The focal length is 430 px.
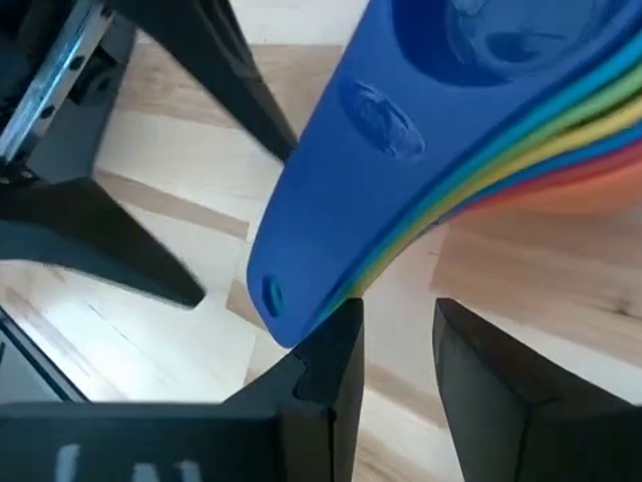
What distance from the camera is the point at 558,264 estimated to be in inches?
5.29

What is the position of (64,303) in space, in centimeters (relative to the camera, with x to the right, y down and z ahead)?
(-18.8, 4.6, 33.5)

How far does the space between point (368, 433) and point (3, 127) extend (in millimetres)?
167

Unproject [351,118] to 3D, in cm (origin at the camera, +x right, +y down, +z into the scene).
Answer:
(0.7, -2.7, 9.7)

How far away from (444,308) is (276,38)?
18.7 centimetres

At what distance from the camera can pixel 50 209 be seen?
164mm

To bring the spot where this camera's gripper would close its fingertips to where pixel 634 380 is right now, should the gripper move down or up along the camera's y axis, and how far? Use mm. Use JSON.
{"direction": "down", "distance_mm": 22}

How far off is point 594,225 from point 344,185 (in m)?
0.087

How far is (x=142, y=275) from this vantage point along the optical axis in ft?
0.544

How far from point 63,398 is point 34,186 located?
0.214 metres

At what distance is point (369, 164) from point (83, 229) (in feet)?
0.393

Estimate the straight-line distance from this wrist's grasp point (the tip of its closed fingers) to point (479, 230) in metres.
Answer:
0.061

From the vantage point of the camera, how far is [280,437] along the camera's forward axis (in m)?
0.034

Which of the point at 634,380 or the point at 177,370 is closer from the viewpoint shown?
the point at 634,380

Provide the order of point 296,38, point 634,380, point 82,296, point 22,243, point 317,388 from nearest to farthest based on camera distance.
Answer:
point 317,388
point 634,380
point 22,243
point 296,38
point 82,296

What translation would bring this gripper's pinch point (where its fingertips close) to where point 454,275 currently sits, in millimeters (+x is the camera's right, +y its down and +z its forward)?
(29, -7, 48)

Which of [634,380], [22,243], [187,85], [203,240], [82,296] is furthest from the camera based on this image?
[82,296]

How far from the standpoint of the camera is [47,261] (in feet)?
0.529

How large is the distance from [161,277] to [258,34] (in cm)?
14.5

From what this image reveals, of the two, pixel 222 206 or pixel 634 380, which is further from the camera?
pixel 222 206

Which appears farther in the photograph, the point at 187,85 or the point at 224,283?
the point at 187,85

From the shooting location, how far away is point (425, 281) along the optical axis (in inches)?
6.37

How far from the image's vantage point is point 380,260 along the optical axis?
0.099m

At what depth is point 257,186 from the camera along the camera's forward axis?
0.224 m

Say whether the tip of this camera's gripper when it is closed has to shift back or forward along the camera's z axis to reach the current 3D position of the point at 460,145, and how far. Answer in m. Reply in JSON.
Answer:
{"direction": "back", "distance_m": 0.024}

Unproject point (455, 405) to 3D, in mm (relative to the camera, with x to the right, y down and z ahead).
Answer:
(27, 33, 85)

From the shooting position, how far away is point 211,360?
0.228 meters
